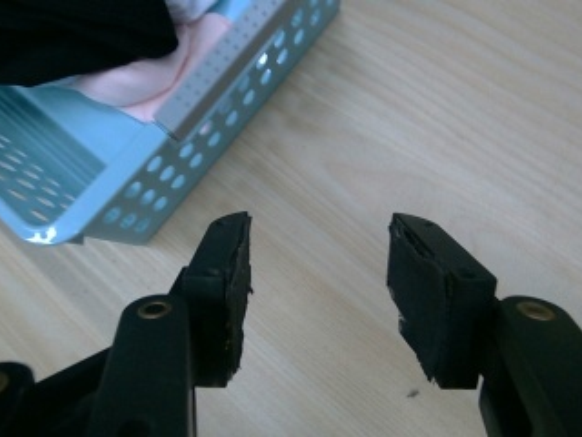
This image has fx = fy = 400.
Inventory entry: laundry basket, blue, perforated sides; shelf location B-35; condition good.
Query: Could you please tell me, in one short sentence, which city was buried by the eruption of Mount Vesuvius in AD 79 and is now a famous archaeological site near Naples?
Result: The city was Pompeii, though nearby Herculaneum was buried as well.
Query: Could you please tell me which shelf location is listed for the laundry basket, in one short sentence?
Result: The listed shelf location is B-35.
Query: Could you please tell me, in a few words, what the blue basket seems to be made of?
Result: Plastic
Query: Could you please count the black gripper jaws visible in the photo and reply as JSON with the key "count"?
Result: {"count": 2}
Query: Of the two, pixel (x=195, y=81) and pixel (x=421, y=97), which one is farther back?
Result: Looks like pixel (x=421, y=97).
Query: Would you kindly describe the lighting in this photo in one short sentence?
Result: The lighting is soft and a little dim, with a few small bright reflections on the basket.
